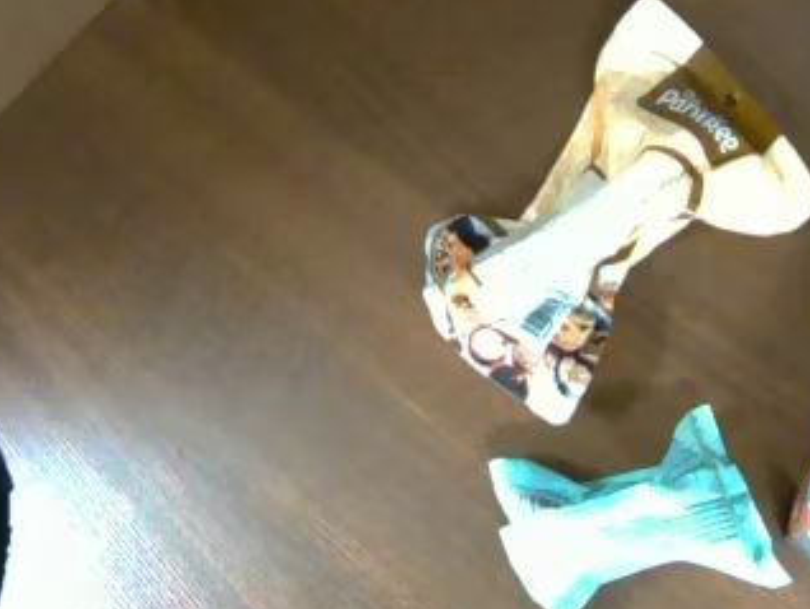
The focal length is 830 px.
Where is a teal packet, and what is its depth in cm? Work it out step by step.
Position in the image: (671, 513)
Endpoints: (508, 556), (747, 494)
Span in the image = √((747 − 508)² + (556 − 494)²) = 247 px
True span ≈ 11.4 cm
Distance = focal length × true span / span in the image = 830 × 11.4 / 247 = 38.3 cm
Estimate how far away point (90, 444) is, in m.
0.466
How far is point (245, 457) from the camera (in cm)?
44.9
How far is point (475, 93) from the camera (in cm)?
51.3
